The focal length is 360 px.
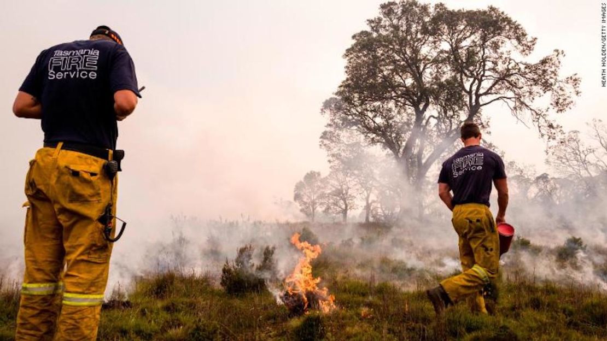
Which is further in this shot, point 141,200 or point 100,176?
point 141,200

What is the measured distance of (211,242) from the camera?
33.9 ft

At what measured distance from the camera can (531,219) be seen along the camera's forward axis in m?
17.8

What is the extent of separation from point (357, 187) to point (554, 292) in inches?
950

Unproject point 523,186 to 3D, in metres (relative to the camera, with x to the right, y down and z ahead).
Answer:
(18.21, 1.33, 29.94)

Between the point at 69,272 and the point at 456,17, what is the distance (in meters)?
20.4

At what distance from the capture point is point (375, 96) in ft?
62.8

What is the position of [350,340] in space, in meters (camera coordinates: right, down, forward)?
(0.46, 1.67, 3.55)

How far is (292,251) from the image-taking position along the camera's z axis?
909 centimetres

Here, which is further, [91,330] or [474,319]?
[474,319]

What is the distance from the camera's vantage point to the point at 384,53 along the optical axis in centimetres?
1880

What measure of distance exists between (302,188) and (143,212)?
33.5 m

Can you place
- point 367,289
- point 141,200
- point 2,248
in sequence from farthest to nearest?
point 141,200 → point 2,248 → point 367,289

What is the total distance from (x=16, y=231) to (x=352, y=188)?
24.9 meters

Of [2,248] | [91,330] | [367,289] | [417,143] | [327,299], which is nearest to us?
[91,330]

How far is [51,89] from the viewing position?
2381mm

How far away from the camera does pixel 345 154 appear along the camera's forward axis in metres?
24.9

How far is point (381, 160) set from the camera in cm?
2317

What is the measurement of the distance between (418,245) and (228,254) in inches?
270

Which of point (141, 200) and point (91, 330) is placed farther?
point (141, 200)

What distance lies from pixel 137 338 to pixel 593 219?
18.9 meters

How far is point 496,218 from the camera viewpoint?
4.43 meters

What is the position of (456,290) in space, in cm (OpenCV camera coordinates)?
(156, 123, 368)
